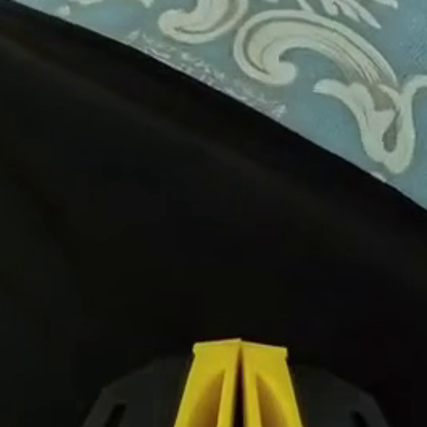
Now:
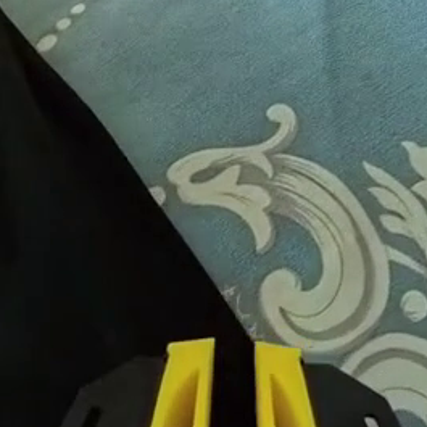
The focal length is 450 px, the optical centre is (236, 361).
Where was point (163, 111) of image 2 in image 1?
out of view
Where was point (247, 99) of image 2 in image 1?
out of view
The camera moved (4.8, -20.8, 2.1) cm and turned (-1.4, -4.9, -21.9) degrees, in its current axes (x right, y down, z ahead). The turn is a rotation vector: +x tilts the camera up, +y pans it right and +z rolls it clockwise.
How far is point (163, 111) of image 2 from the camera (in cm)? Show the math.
Same point in image 1: out of view, so can't triangulate
Depth by eye ≈ 25.6 cm
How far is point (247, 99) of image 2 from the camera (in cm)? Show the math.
Same point in image 1: out of view, so can't triangulate
Depth by eye ≈ 25.0 cm
